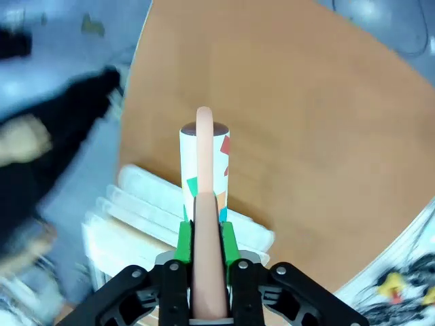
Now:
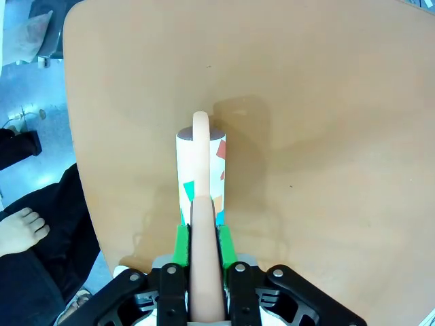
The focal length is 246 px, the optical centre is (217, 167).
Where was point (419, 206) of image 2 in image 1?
[372, 170]
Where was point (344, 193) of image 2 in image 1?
[327, 145]
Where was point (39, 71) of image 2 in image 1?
out of view
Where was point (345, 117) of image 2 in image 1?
[341, 98]
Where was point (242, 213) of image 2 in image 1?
[256, 142]
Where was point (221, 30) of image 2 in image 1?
[286, 22]
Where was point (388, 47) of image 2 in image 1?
[379, 68]
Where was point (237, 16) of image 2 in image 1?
[299, 18]
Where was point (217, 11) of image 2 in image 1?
[287, 10]
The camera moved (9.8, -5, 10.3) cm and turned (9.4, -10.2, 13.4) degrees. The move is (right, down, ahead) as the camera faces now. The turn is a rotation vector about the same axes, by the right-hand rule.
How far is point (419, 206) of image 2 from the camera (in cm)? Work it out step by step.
In image 1: (372, 170)
Lens distortion: too large to triangulate
Estimated depth ≈ 19.6 cm
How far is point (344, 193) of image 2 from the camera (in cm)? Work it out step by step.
In image 1: (327, 145)
Lens distortion: too large to triangulate
Estimated depth ≈ 22.2 cm
